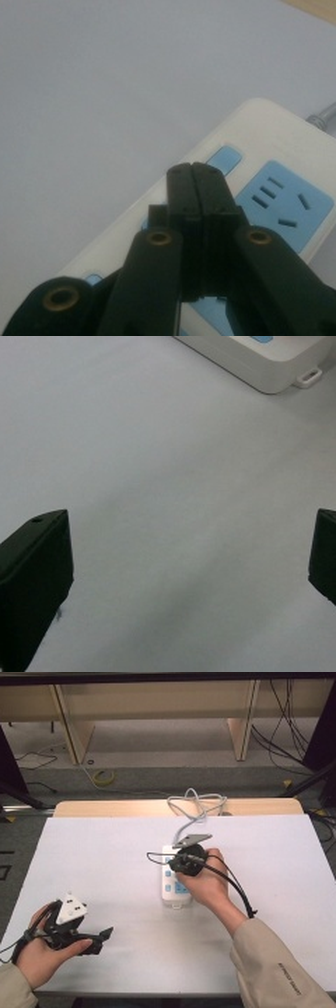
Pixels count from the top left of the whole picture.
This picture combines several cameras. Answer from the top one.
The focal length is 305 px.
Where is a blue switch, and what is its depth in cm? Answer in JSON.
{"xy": [223, 157], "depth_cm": 14.7}
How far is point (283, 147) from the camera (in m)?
0.150
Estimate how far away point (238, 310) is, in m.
0.071
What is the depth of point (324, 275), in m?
0.146
